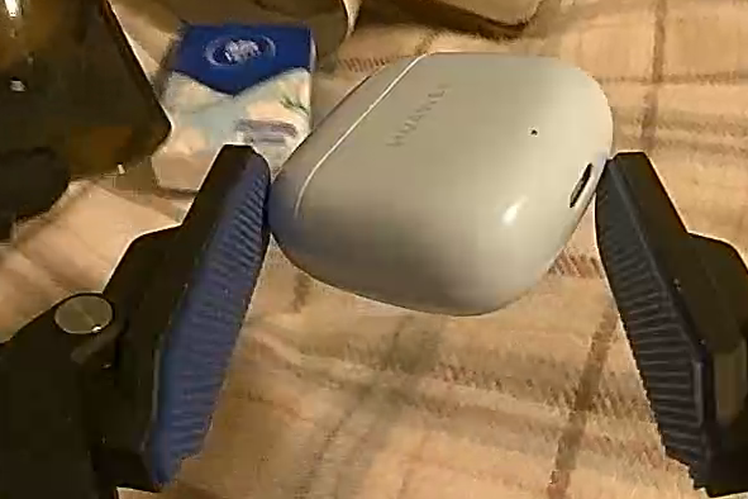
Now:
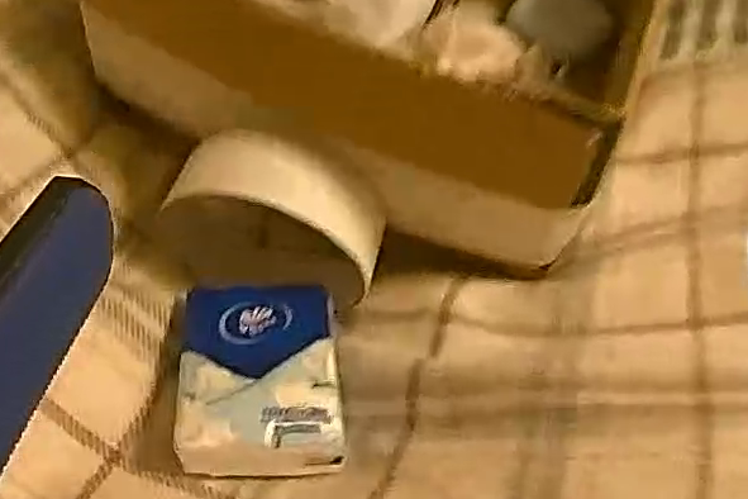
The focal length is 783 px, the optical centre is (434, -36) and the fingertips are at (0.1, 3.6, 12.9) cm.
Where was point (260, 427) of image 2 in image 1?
[230, 135]
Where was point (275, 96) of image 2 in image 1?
out of view
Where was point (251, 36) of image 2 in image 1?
out of view
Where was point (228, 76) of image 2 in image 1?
out of view
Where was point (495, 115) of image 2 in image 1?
out of view
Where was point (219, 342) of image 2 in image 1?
[204, 66]
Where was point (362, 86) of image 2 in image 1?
out of view
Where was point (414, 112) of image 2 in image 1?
out of view
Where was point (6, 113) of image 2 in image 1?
out of view
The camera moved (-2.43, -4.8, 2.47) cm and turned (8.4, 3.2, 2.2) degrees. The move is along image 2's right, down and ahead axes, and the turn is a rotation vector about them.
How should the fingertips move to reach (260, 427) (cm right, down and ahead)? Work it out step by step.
In image 1: (230, 135)
Lens distortion: too large to triangulate
Depth by eye ≈ 20.5 cm
Right of the camera ≈ -5.3 cm
Down from the camera ≈ 14.2 cm
From the fingertips = (right, down, depth) − fingertips = (-5.3, 14.2, 20.5) − (0.1, 3.6, 12.9) = (-5.4, 10.6, 7.6) cm
Would the fingertips close on that exact spot? no
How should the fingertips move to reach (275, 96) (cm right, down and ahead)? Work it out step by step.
In image 1: out of view, so can't triangulate
Depth by eye ≈ 27.0 cm
Right of the camera ≈ -5.6 cm
Down from the camera ≈ 4.7 cm
From the fingertips = (right, down, depth) − fingertips = (-5.6, 4.7, 27.0) − (0.1, 3.6, 12.9) = (-5.7, 1.1, 14.1) cm
Would the fingertips close on that exact spot? no
